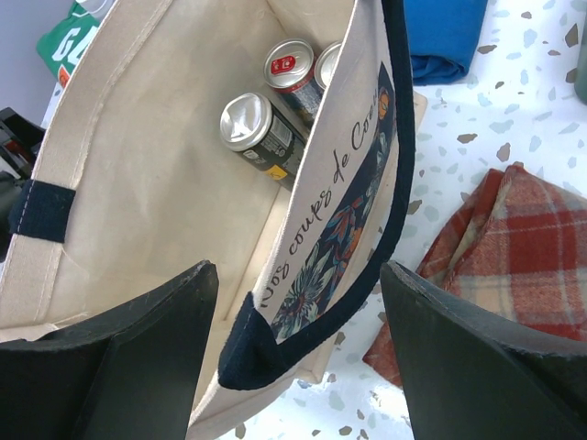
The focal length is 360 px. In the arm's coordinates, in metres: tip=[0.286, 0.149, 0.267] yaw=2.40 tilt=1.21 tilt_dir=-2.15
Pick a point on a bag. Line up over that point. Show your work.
Bag: pixel (138, 194)
Going straight down, the gripper lands at: (356, 293)
Gap right in the image: about -0.171 m
Gap up in the image: about 0.083 m
Image right, in the arm's axes = (cos(yaw), sin(yaw)) = (cos(2.40), sin(2.40)) = (-0.737, 0.675)
Image up, in the arm's axes = (-sin(yaw), cos(yaw)) = (-0.675, -0.737)
Move = gap right * image right + gap up * image up = -0.171 * (-0.737, 0.675) + 0.083 * (-0.675, -0.737) = (0.070, -0.177) m
Target = tip + move = (0.286, 0.149) + (0.070, -0.177) = (0.356, -0.028) m
Distance to move = sqrt(0.070^2 + (-0.177)^2) = 0.190 m
Lined up to begin with (within 0.02 m)? 0.190 >= 0.02, so no
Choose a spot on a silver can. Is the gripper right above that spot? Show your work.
Silver can: pixel (326, 60)
Going straight down, the gripper lands at: (356, 293)
Gap right in the image: about -0.021 m
Gap up in the image: about 0.205 m
Image right, in the arm's axes = (cos(yaw), sin(yaw)) = (cos(2.40), sin(2.40)) = (-0.737, 0.675)
Image up, in the arm's axes = (-sin(yaw), cos(yaw)) = (-0.675, -0.737)
Move = gap right * image right + gap up * image up = -0.021 * (-0.737, 0.675) + 0.205 * (-0.675, -0.737) = (-0.123, -0.165) m
Target = tip + move = (0.286, 0.149) + (-0.123, -0.165) = (0.163, -0.016) m
Distance to move = sqrt((-0.123)^2 + (-0.165)^2) = 0.206 m
Lined up (within 0.02 m)? 0.206 >= 0.02, so no
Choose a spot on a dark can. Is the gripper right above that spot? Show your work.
Dark can: pixel (255, 130)
Going straight down, the gripper lands at: (356, 293)
Gap right in the image: about -0.082 m
Gap up in the image: about 0.140 m
Image right, in the arm's axes = (cos(yaw), sin(yaw)) = (cos(2.40), sin(2.40)) = (-0.737, 0.675)
Image up, in the arm's axes = (-sin(yaw), cos(yaw)) = (-0.675, -0.737)
Move = gap right * image right + gap up * image up = -0.082 * (-0.737, 0.675) + 0.140 * (-0.675, -0.737) = (-0.034, -0.159) m
Target = tip + move = (0.286, 0.149) + (-0.034, -0.159) = (0.252, -0.010) m
Distance to move = sqrt((-0.034)^2 + (-0.159)^2) = 0.163 m
Lined up (within 0.02 m)? 0.163 >= 0.02, so no
